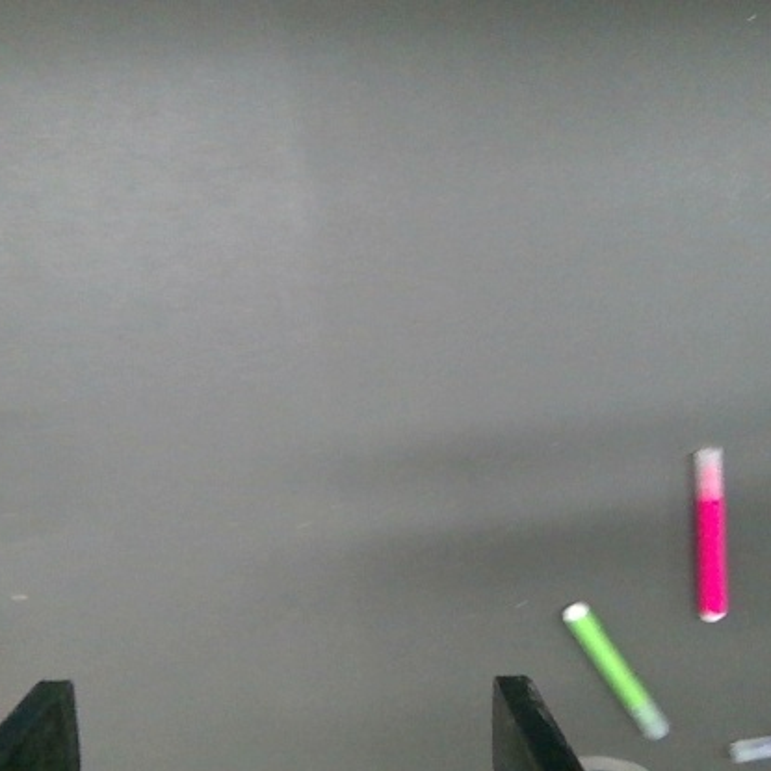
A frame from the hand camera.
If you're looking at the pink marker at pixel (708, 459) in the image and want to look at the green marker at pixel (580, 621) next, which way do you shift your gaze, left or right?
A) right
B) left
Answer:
B
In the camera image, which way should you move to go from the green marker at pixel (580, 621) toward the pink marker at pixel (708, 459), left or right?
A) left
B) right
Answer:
B
